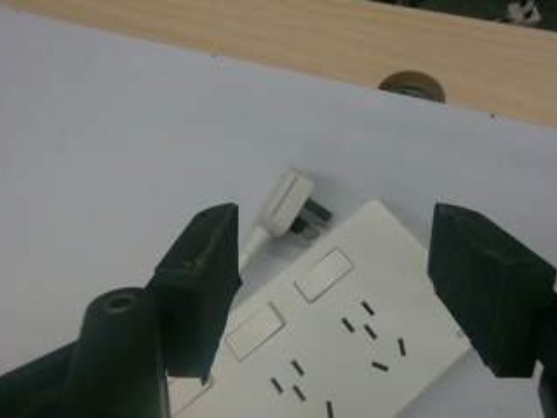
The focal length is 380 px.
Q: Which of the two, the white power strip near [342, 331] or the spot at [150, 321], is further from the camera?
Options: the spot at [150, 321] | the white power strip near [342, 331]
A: the white power strip near [342, 331]
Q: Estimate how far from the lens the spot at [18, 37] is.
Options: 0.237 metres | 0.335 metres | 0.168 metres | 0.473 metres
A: 0.335 metres
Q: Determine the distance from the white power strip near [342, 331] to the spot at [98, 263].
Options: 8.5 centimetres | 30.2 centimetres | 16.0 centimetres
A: 16.0 centimetres
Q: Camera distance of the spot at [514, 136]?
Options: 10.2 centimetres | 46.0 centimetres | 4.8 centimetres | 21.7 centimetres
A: 21.7 centimetres
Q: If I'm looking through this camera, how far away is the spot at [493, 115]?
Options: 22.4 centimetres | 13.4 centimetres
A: 22.4 centimetres
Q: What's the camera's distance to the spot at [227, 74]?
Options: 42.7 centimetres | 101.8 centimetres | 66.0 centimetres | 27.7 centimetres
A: 27.7 centimetres
